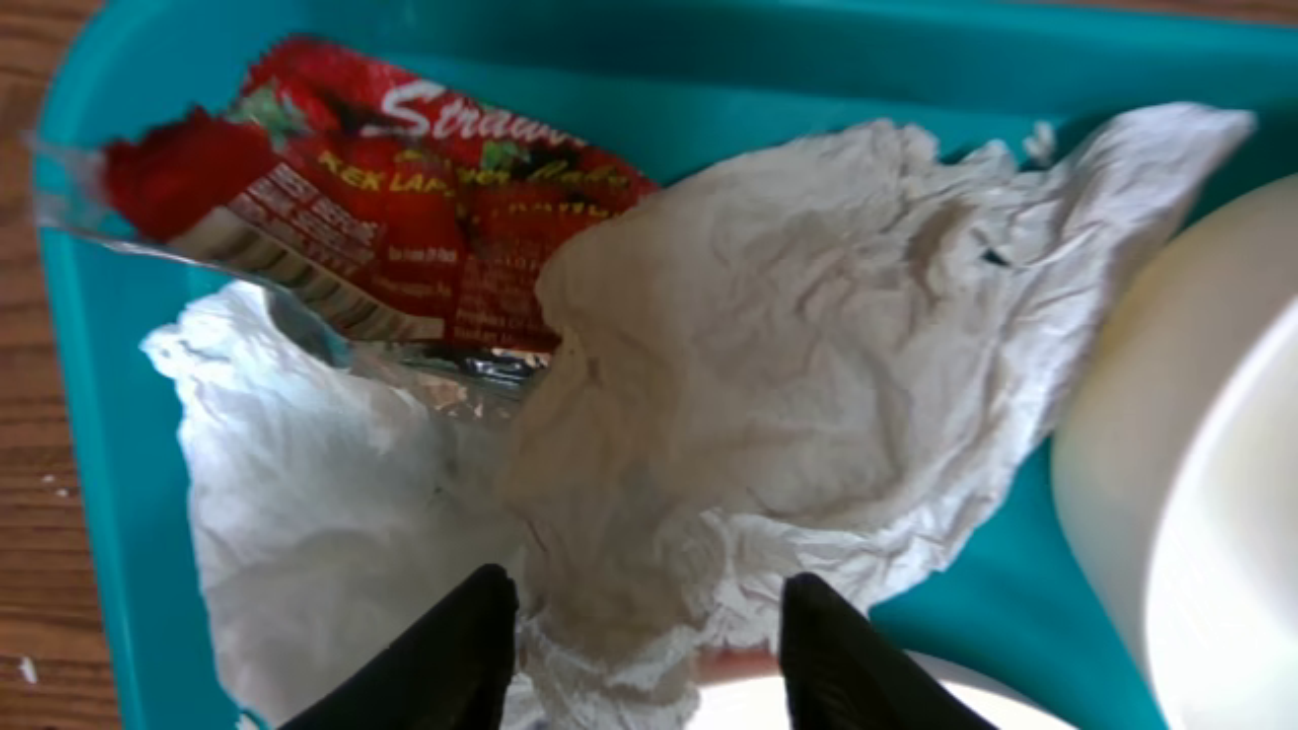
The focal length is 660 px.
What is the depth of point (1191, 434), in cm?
8.4
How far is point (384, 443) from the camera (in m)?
0.127
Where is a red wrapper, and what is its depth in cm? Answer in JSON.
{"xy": [372, 191], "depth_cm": 11.4}
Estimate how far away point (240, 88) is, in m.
0.116
